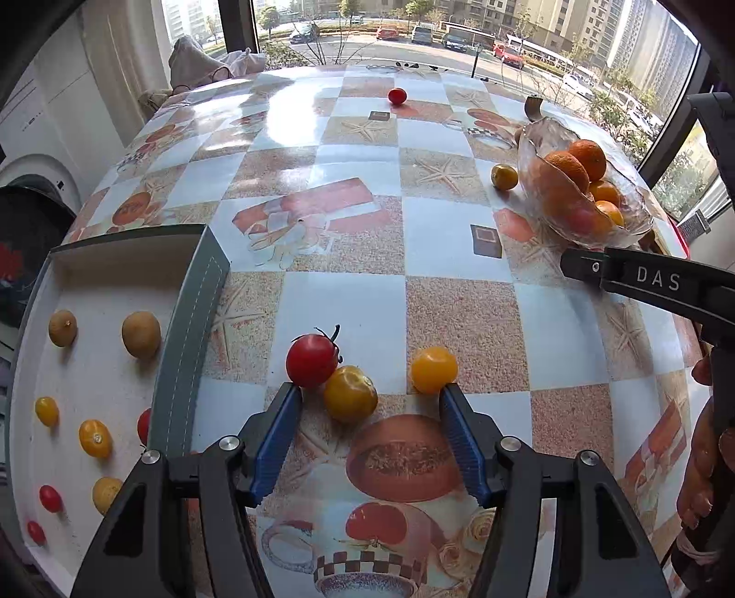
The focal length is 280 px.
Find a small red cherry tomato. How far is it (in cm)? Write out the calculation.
Pixel: (312, 358)
Endpoints: (312, 333), (313, 386)
Span in the image = √((313 − 312)² + (386 − 333)²) = 53 px
Actual span ≈ 2.1 cm
Depth = focal length × actual span ÷ span in the image = 280 × 2.1 ÷ 53 = 11.1 cm
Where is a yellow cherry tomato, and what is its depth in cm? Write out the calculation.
Pixel: (435, 368)
Endpoints: (413, 383), (452, 354)
Span in the image = √((452 − 413)² + (383 − 354)²) = 49 px
Actual span ≈ 2.1 cm
Depth = focal length × actual span ÷ span in the image = 280 × 2.1 ÷ 49 = 12.0 cm
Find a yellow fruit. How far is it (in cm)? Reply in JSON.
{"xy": [504, 177], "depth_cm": 17.9}
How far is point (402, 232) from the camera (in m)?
0.166
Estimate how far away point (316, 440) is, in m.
0.116
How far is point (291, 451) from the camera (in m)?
0.113
